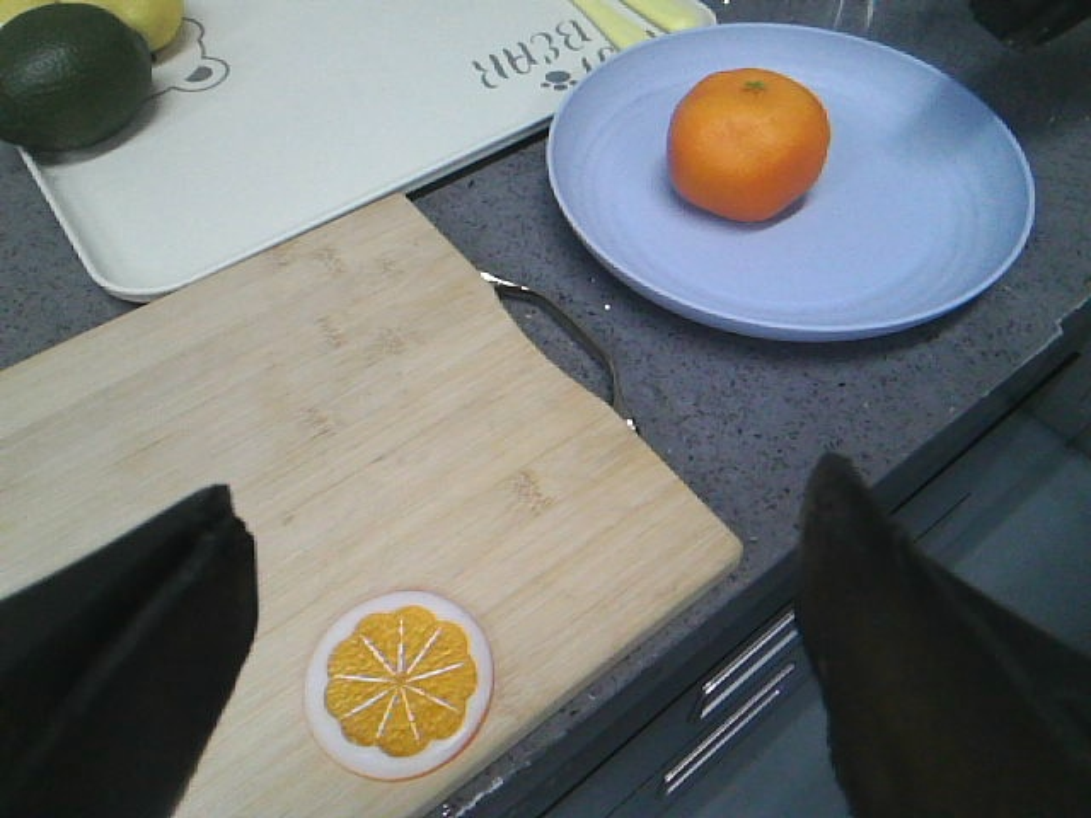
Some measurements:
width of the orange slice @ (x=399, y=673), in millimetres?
I'd estimate 58 millimetres.
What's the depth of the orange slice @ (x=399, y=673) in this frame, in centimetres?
It's 26 centimetres away.
